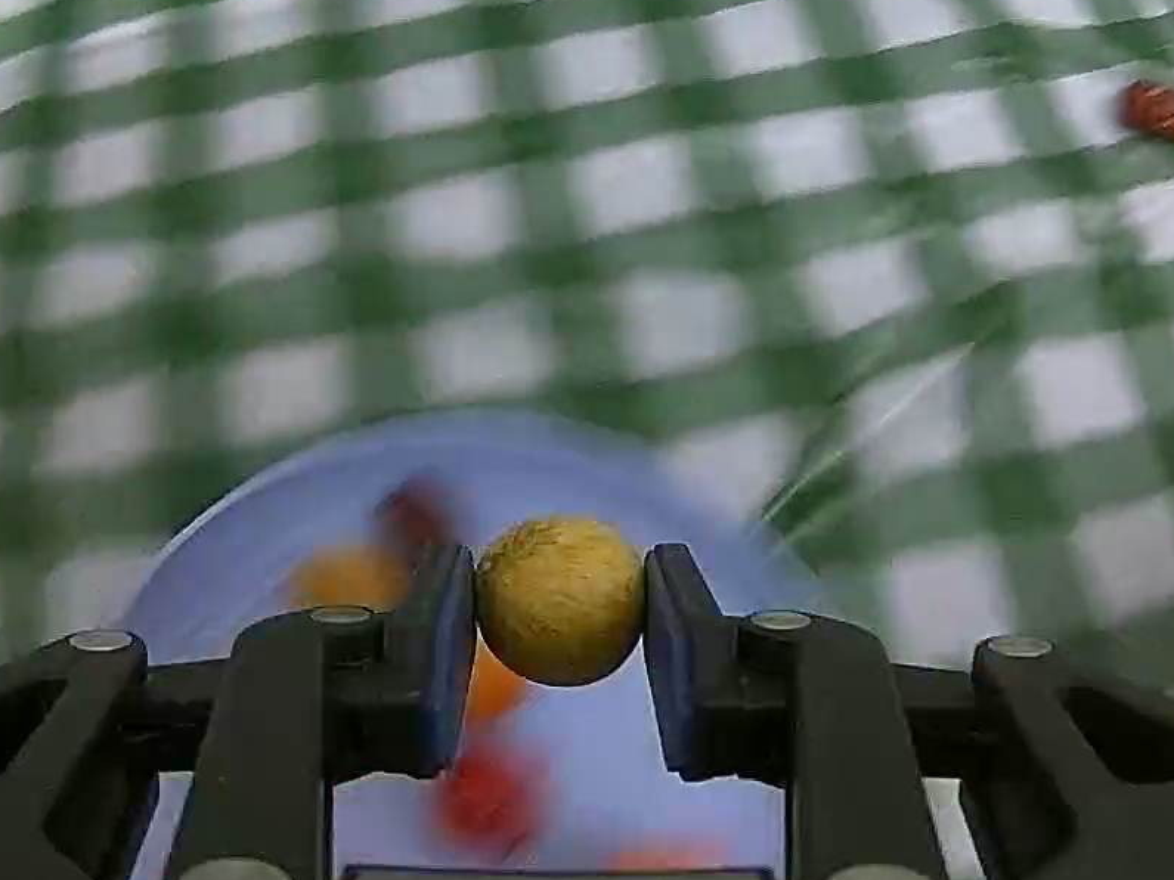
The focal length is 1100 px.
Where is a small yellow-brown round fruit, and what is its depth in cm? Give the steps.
Pixel: (561, 598)
Opposite edges: (561, 516), (561, 687)
Size in pixels = 687 - 516 = 171 px
Real size ≈ 2.1 cm
Distance = focal length × real size / size in pixels = 1100 × 2.1 / 171 = 13.5 cm
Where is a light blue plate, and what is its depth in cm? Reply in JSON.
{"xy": [244, 544], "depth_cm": 28.3}
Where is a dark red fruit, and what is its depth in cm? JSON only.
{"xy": [1159, 111], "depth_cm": 35.8}
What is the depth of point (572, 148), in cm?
37.6
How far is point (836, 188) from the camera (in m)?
0.362
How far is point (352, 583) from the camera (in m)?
0.276
